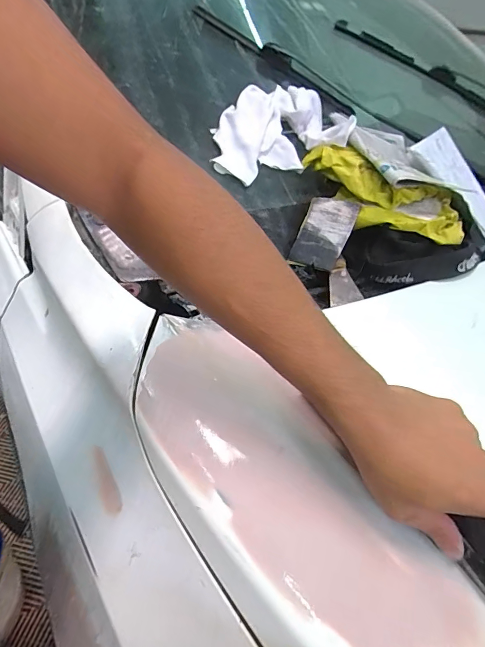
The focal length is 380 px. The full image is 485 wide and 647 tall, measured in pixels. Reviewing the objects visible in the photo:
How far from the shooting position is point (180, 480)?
1.088 feet

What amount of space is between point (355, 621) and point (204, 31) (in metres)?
0.88

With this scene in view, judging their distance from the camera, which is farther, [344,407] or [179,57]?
[179,57]

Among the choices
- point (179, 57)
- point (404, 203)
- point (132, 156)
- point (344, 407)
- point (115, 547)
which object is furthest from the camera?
point (179, 57)

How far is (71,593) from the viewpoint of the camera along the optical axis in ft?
1.30

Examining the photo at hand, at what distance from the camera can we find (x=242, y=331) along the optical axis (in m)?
0.27

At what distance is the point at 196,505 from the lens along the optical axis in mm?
322

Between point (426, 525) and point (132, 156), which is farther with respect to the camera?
point (426, 525)

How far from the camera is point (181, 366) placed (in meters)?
0.39

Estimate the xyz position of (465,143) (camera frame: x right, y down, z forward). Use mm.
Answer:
(634, -511, 1091)

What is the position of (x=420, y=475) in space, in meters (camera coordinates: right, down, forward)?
(0.121, 0.103, 0.261)

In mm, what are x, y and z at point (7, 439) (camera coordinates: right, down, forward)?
(-850, 419, 1390)

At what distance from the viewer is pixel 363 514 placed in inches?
12.62

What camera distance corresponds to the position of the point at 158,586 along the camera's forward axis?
332mm

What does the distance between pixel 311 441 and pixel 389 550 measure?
103mm

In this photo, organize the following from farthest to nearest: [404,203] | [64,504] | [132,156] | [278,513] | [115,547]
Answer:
1. [404,203]
2. [64,504]
3. [115,547]
4. [278,513]
5. [132,156]

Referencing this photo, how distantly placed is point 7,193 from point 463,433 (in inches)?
28.56

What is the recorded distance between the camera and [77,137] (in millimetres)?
203

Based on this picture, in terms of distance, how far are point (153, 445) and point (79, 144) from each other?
25.2 cm

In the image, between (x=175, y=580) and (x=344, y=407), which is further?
(x=175, y=580)

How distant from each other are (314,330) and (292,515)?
0.530 ft

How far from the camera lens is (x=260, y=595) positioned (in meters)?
0.29

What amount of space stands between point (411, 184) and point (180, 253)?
15.40 inches
